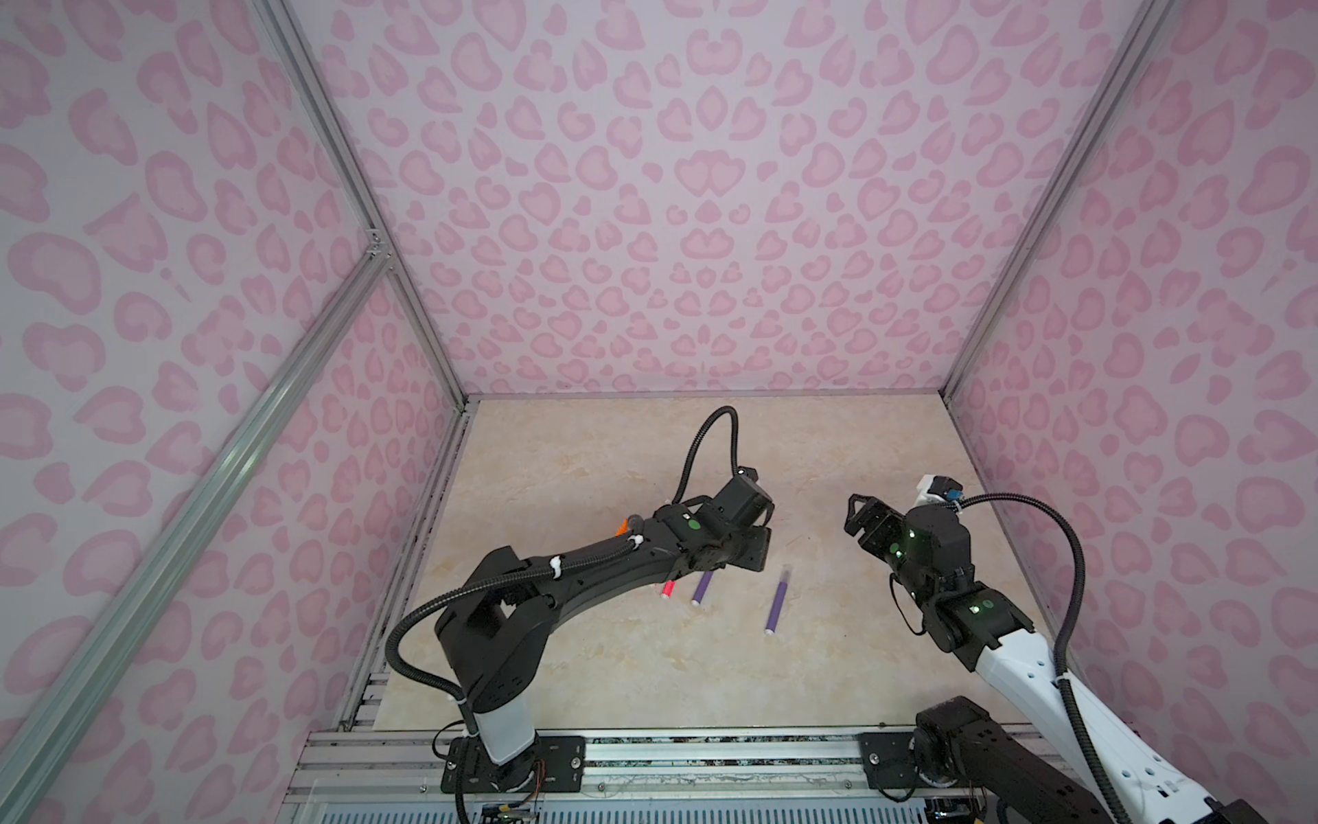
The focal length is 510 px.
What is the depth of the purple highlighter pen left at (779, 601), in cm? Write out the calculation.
Physical span: about 13.1 cm
Edges: (768, 635), (790, 567)
Apparent span = sqrt((790 - 768)^2 + (635 - 567)^2) = 71 px
Depth = focal length * physical span / apparent span = 510 * 13.1 / 71 = 94.1 cm
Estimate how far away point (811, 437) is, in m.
1.15
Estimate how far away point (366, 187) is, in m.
0.87
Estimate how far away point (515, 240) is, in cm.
96.8
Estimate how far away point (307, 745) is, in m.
0.78
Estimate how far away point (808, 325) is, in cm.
112.7
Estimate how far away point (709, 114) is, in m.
0.82
